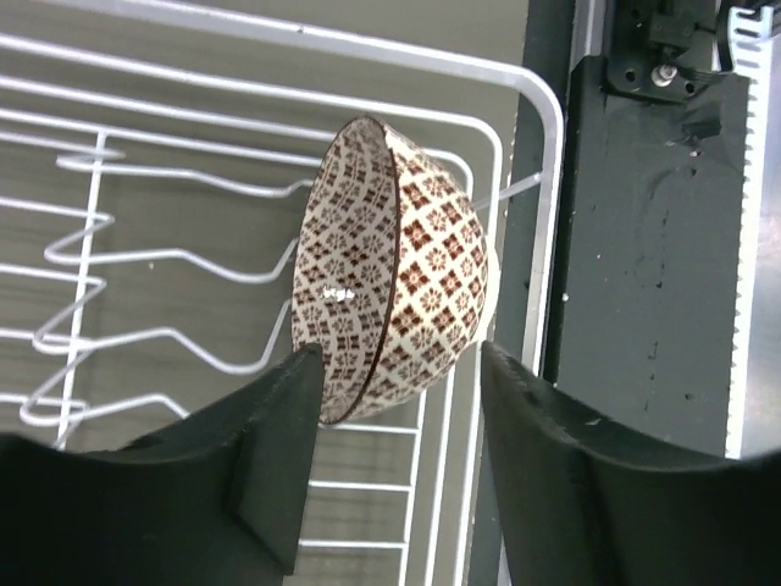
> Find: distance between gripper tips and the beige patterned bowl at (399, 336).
1.3 cm
